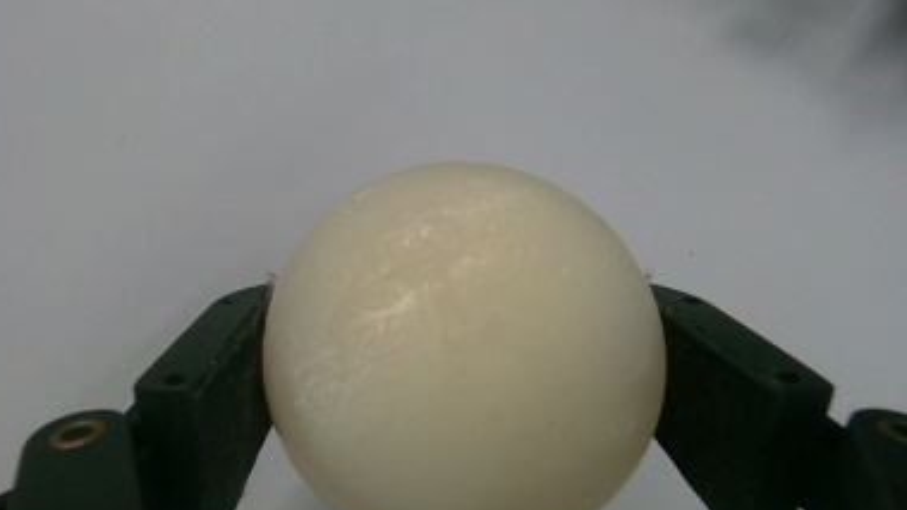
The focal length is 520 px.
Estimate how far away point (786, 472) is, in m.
0.068
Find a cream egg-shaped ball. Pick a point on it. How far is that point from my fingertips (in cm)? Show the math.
Where the fingertips would meet: at (444, 322), depth ≈ 11.4 cm
Cream egg-shaped ball: at (465, 353), depth ≈ 7.2 cm
Forward = object depth - fingertip depth = 7.2 - 11.4 = -4.2 cm
Right of the fingertips ≈ -0.1 cm
Down from the fingertips ≈ 0.2 cm
Distance = sqrt(forward^2 + right^2 + down^2) = sqrt((-4.2)^2 + (-0.1)^2 + 0.2^2) = 4.2 cm
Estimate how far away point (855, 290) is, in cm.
17.8
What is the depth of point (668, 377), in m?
0.085
